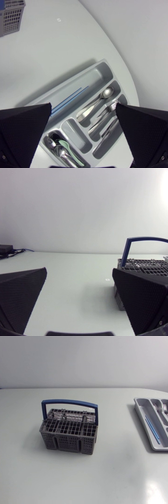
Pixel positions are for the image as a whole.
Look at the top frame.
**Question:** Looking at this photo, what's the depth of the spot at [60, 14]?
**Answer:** 0.400 m

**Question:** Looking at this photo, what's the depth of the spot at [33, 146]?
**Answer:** 0.066 m

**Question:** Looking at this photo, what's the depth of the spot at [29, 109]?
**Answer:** 0.064 m

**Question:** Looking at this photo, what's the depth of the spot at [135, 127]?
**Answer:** 0.067 m

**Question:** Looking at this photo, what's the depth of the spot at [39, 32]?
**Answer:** 0.329 m

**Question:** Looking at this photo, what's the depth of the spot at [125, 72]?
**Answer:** 0.572 m

